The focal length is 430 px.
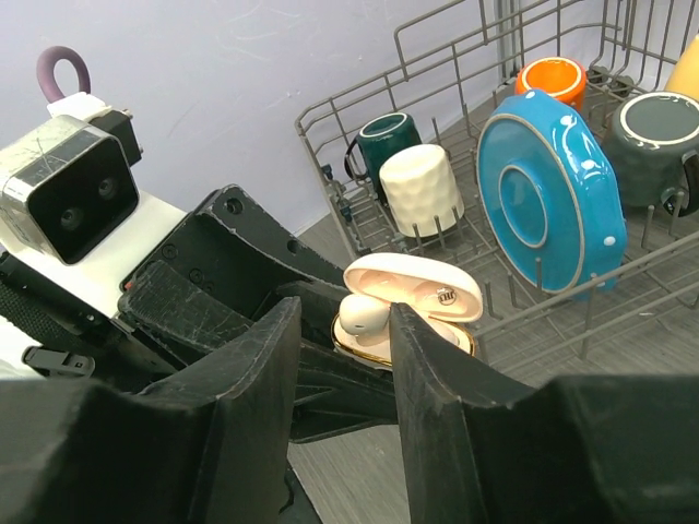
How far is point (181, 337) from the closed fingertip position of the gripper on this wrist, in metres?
0.060

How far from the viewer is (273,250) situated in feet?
0.607

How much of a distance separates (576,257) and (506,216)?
0.106 meters

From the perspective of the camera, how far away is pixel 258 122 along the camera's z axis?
0.629 m

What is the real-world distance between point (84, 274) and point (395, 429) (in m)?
0.346

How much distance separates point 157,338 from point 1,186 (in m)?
0.071

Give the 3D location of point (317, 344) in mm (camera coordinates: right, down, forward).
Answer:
(-13, 33, 168)

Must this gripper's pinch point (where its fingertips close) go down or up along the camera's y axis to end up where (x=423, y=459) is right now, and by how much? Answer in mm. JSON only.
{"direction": "down", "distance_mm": 20}

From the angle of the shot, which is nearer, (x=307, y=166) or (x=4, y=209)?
(x=4, y=209)

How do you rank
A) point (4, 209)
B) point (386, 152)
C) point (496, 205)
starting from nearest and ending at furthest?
point (4, 209)
point (496, 205)
point (386, 152)

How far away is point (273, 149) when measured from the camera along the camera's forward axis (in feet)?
2.170

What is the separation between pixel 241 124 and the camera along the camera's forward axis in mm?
618

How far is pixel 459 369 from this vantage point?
0.085 meters

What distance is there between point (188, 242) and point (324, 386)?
3.24 inches

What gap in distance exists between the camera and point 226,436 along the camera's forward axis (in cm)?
6.3

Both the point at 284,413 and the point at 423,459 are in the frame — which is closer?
the point at 423,459

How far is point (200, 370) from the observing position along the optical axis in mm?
85

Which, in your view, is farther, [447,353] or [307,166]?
[307,166]

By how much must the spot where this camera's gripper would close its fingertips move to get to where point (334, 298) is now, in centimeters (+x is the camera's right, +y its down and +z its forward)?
(-0.4, -0.2, 3.0)

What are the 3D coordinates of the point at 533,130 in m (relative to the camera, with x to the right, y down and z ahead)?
(0.140, -0.100, 0.326)

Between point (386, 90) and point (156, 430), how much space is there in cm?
70.5

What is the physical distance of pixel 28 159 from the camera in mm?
140

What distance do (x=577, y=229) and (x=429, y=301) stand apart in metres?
0.219

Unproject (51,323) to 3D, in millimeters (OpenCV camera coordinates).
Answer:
(-159, 33, 224)

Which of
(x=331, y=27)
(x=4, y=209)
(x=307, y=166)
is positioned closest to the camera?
(x=4, y=209)

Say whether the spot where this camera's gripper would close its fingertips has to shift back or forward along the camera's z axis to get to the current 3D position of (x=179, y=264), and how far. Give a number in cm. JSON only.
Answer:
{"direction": "forward", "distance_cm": 2.7}

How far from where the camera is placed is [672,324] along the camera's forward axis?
0.412 metres
